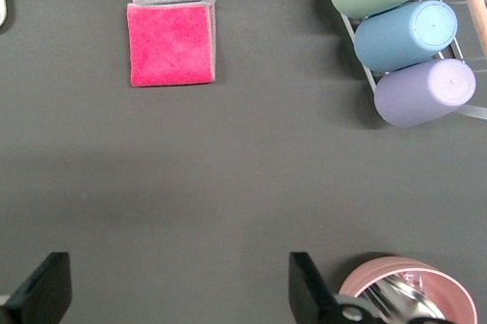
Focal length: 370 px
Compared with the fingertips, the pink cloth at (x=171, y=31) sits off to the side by 0.8in left.
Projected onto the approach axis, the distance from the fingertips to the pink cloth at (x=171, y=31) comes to 14.6in.
